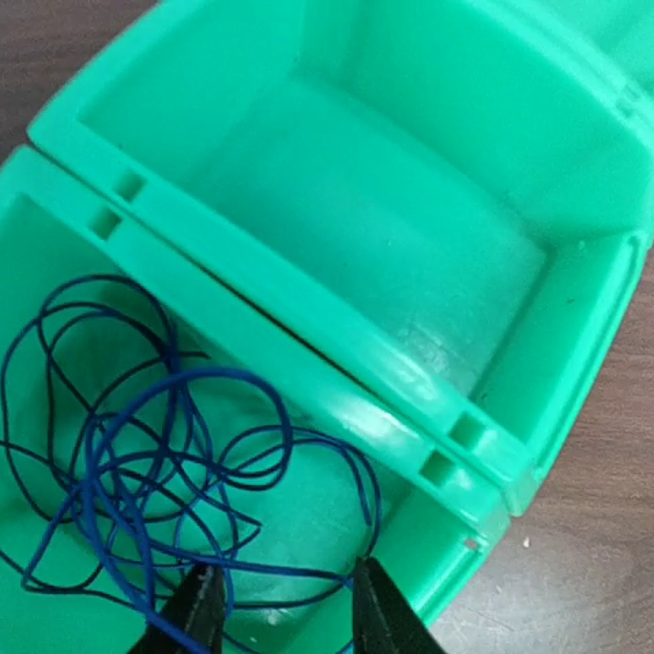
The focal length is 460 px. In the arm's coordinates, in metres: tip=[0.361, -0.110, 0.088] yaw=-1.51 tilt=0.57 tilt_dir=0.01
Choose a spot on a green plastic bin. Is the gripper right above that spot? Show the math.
Green plastic bin: at (427, 180)
Going straight down, the gripper lands at: (280, 510)
Offset right in the image ≈ 0.059 m
Offset up in the image ≈ 0.131 m
Image right, in the arm's axes = (cos(yaw), sin(yaw)) = (cos(-1.51), sin(-1.51)) = (0.061, -0.998)
Image up, in the arm's axes = (-sin(yaw), cos(yaw)) = (0.998, 0.061)
Move = offset right × image right + offset up × image up = 0.059 × (0.061, -0.998) + 0.131 × (0.998, 0.061) = (0.134, -0.051) m
Goal = tip + move = (0.361, -0.110) + (0.134, -0.051) = (0.495, -0.161) m
Distance to move = √(0.134² + (-0.051)²) = 0.143 m
Lined up (within 0.02 m)? 0.143 ≥ 0.02, so no
